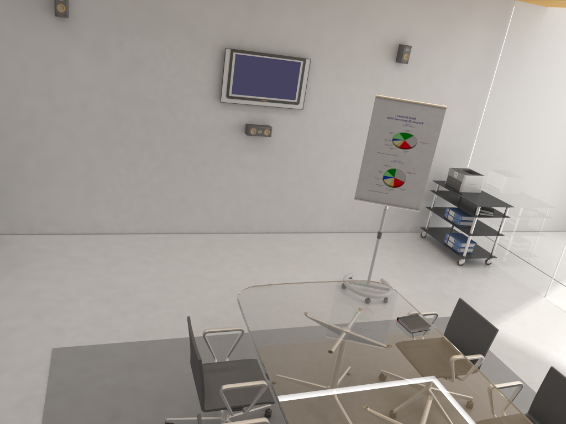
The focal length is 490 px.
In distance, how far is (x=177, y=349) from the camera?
3991mm

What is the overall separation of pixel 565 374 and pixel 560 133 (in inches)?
108

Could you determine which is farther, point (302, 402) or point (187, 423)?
point (187, 423)

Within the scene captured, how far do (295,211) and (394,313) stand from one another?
303 centimetres

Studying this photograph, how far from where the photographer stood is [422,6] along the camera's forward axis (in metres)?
5.93

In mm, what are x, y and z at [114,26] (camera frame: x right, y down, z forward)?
(-1706, -1880, 4953)

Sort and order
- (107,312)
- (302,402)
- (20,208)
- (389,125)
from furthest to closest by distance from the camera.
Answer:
(20,208) → (389,125) → (107,312) → (302,402)

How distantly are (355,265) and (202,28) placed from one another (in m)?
3.22

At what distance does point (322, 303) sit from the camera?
3.59m

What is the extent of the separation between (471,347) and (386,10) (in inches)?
159

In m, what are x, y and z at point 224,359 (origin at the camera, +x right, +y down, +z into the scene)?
(-0.48, 1.19, 3.97)

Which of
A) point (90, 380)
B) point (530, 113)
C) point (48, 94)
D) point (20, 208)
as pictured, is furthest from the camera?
point (530, 113)

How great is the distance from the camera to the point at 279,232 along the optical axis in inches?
256

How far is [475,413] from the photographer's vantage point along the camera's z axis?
2.73 m

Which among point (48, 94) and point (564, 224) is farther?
point (564, 224)

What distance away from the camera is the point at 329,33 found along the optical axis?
569 centimetres

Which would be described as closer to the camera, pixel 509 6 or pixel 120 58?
pixel 120 58

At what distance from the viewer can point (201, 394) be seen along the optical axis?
2810mm

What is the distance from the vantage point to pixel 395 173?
15.8ft

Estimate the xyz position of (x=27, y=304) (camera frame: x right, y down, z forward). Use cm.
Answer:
(-223, 81, 428)

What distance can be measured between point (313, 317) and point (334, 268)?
2.40 m

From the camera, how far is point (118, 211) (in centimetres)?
570

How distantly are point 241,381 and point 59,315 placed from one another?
1.97m
